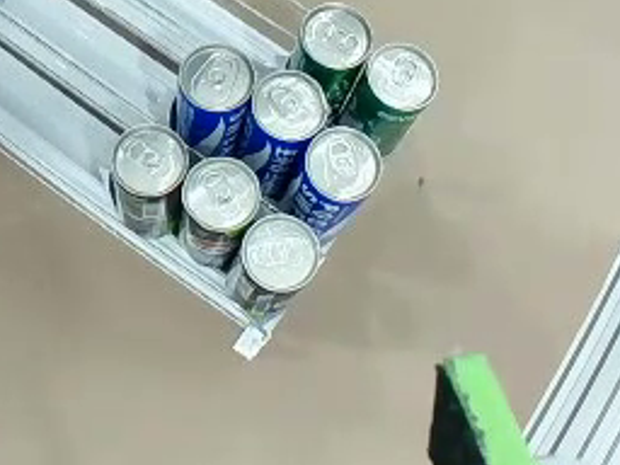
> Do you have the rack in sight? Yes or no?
yes
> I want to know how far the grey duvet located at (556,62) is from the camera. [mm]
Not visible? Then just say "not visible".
not visible
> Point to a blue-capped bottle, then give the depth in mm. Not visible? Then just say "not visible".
not visible
